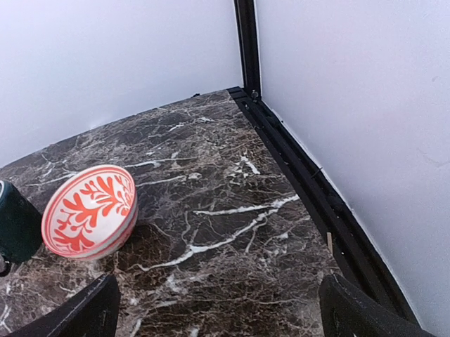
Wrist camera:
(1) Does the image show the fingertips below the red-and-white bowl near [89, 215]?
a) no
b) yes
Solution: b
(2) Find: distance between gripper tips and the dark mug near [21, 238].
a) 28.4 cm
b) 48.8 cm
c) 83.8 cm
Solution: a
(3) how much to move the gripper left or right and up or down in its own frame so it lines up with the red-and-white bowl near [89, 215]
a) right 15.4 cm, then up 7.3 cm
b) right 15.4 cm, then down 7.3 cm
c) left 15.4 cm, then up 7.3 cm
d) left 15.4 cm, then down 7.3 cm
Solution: d
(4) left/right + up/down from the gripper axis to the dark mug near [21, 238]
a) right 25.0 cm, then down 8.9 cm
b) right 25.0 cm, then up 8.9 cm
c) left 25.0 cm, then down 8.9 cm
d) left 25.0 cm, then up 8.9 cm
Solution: c
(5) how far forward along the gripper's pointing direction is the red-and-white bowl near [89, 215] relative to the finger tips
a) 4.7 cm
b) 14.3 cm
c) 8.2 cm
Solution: b
